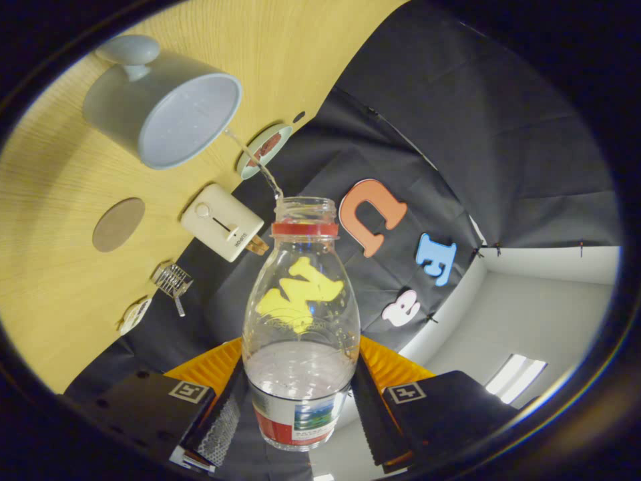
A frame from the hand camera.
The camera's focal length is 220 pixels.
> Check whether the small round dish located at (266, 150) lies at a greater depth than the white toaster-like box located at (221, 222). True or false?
true
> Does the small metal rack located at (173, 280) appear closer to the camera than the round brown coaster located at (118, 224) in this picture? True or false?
false
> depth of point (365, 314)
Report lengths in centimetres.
Its depth is about 103 centimetres.
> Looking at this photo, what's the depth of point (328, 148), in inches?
Its depth is about 31 inches.
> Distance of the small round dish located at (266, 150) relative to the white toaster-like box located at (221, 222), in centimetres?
It comes to 27 centimetres.
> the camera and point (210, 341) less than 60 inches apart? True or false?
true
